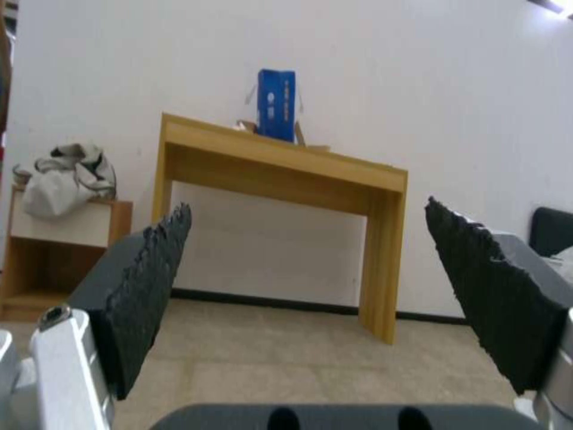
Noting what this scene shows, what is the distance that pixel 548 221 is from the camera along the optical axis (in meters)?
2.45

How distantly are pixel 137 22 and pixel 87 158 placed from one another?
82.9 centimetres

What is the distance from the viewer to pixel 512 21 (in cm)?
237.9

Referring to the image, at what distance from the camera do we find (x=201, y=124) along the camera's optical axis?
1.47m

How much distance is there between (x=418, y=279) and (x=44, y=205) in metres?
2.26

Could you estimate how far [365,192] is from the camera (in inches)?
77.73

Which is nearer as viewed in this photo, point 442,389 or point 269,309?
point 442,389

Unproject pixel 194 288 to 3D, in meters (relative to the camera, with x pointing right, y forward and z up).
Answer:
(-0.593, 1.861, -0.353)

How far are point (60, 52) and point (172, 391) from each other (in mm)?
1668

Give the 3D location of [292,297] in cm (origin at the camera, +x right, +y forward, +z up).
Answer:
(3.7, 199.7, -42.0)

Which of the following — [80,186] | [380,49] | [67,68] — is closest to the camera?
[80,186]

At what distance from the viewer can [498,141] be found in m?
2.36

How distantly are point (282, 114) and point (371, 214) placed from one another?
81.9cm

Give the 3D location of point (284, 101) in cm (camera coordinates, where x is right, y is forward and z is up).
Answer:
(-1.6, 158.8, 46.6)

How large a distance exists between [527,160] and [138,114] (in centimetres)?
300.5

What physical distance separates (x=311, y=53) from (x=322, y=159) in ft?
2.42

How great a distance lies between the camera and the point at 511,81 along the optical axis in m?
2.38

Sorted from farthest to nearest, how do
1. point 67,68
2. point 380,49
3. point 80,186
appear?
point 380,49
point 67,68
point 80,186

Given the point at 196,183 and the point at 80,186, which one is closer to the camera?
the point at 80,186

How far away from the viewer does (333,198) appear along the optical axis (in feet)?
6.38

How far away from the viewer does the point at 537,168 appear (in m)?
2.45

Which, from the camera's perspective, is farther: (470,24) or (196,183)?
(470,24)

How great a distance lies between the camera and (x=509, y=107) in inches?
93.69
